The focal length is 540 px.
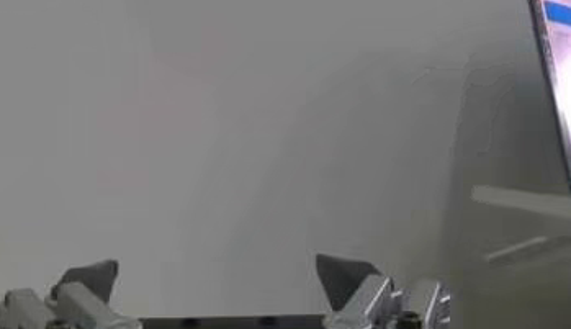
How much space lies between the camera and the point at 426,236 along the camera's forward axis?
699 mm

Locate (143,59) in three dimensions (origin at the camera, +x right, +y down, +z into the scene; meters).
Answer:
(-0.147, -0.108, 0.542)

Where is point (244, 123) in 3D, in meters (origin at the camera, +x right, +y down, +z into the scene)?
(-0.046, -0.045, 0.593)

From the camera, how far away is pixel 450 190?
27.84 inches

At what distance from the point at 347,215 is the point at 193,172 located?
0.194 m

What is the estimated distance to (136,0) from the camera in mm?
532

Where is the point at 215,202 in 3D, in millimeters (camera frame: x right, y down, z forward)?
(-78, 41, 589)

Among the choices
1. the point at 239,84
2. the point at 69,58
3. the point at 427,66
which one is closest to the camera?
the point at 69,58

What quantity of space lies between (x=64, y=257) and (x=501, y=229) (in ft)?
1.750

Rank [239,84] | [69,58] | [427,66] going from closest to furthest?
[69,58] → [239,84] → [427,66]

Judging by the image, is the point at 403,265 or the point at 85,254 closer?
the point at 85,254

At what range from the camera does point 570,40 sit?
638 mm

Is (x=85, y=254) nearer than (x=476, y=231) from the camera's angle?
Yes

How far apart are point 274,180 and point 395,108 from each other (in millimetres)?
173

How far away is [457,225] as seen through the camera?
2.346 feet

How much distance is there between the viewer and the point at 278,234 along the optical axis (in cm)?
62.3

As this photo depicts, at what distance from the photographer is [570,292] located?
75.2 cm

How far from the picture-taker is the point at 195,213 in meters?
0.581

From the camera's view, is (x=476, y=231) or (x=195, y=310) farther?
(x=476, y=231)

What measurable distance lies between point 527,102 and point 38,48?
599mm

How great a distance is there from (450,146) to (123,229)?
1.340ft

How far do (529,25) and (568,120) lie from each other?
19.2 cm

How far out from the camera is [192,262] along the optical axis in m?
0.586
